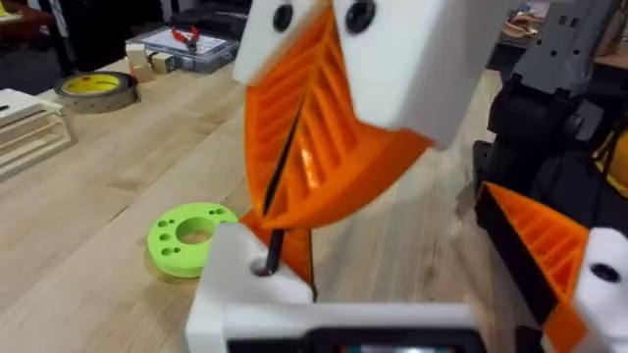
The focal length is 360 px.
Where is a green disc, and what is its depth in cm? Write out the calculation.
Location: (183, 226)
Edge pixels: (162, 269), (209, 202)
Size in the image = sqrt((209 - 162)^2 + (269 - 202)^2) = 82 px
Actual size: about 8.4 cm
Distance = focal length * actual size / size in the image = 360 * 8.4 / 82 = 36.9 cm
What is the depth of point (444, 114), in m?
0.11
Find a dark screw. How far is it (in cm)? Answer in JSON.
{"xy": [360, 14], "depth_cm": 11.2}
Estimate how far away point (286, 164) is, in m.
0.14
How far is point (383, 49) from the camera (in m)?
0.10
